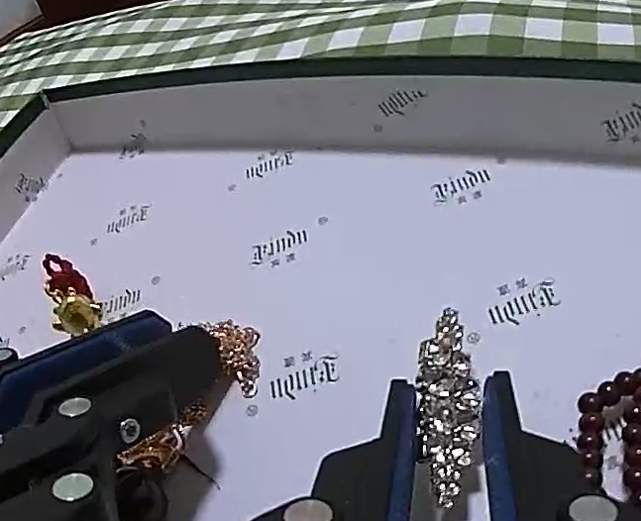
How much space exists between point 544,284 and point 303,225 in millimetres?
78

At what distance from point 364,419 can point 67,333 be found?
104mm

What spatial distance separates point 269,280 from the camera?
18.1 centimetres

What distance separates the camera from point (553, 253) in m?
0.15

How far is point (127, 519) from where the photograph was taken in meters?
0.13

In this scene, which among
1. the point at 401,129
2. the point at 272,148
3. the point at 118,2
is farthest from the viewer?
the point at 118,2

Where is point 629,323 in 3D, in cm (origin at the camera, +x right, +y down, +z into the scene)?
(7.5, 1.6, 13.4)

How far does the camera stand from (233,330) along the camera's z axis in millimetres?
170

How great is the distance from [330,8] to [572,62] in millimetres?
189

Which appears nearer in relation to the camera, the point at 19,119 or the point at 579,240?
the point at 579,240

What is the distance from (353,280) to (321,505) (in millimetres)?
94

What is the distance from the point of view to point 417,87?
0.18 meters

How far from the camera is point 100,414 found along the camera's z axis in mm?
114

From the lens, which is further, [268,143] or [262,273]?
[268,143]

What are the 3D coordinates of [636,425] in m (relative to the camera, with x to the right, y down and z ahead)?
(0.063, 0.034, 0.108)

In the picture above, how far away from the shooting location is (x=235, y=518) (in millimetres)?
135

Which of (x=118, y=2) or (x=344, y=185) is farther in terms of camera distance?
(x=118, y=2)

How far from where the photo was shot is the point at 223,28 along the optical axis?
0.33 meters

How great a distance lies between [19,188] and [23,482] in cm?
19.9

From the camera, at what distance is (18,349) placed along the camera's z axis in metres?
0.20

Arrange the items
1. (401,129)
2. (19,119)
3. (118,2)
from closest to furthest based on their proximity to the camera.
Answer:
(401,129) < (19,119) < (118,2)

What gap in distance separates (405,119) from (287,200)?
0.155 ft

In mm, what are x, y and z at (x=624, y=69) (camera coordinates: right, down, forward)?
(84, -55, 150)
